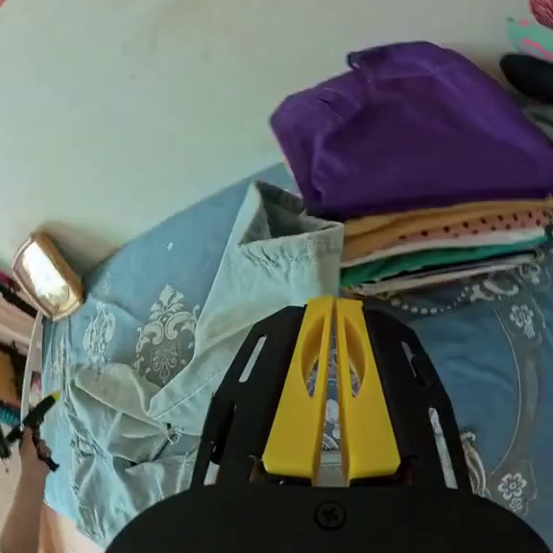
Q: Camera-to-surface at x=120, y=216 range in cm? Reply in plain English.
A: Maybe 84.1 centimetres.
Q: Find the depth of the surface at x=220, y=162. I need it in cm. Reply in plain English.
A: It's roughly 71.9 centimetres from the lens.
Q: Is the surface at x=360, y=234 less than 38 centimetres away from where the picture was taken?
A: yes
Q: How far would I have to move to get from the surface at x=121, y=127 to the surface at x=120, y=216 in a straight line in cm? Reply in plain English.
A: Roughly 32.0 centimetres.
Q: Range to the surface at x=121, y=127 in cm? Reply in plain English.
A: Roughly 60.2 centimetres from the viewpoint.
